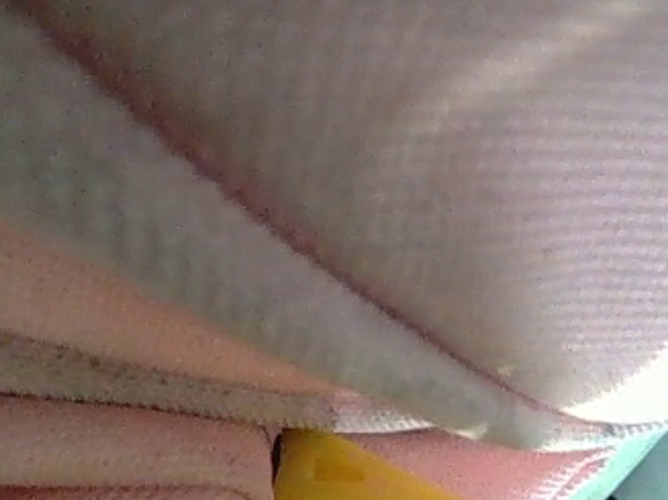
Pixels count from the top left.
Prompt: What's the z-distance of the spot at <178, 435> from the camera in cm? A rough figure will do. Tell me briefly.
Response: The distance between the lens and the spot at <178, 435> is 7 cm.

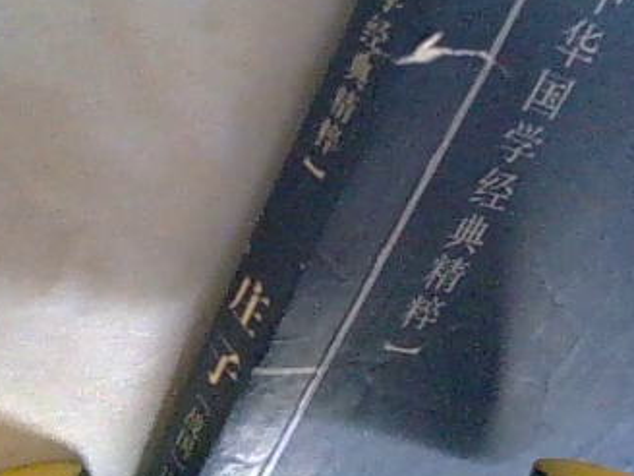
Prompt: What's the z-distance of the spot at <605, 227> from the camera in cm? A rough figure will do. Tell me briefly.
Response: The distance between the lens and the spot at <605, 227> is 8 cm.

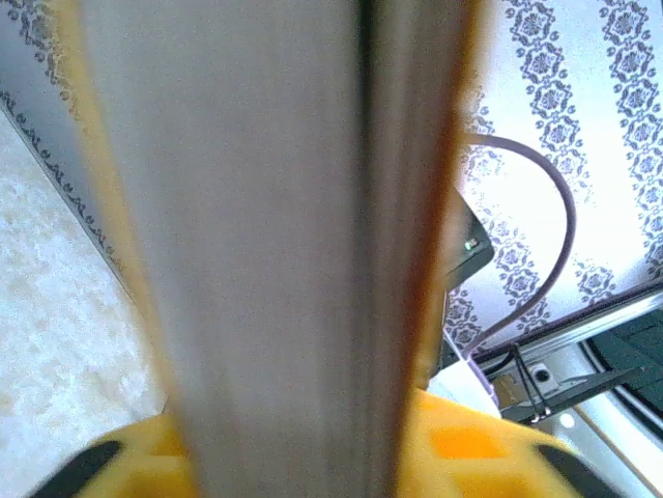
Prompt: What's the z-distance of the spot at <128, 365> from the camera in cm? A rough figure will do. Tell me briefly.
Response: The distance between the lens and the spot at <128, 365> is 56 cm.

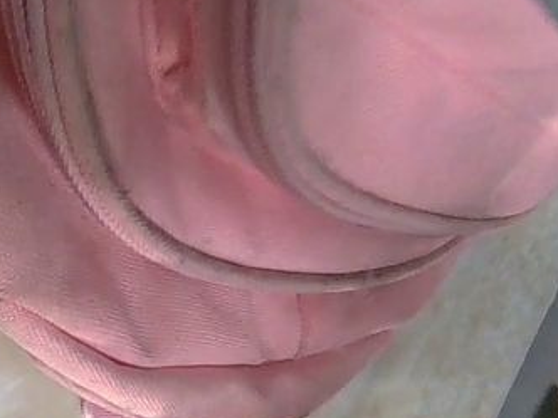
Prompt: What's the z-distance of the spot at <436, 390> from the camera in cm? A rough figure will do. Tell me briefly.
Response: The distance between the lens and the spot at <436, 390> is 53 cm.

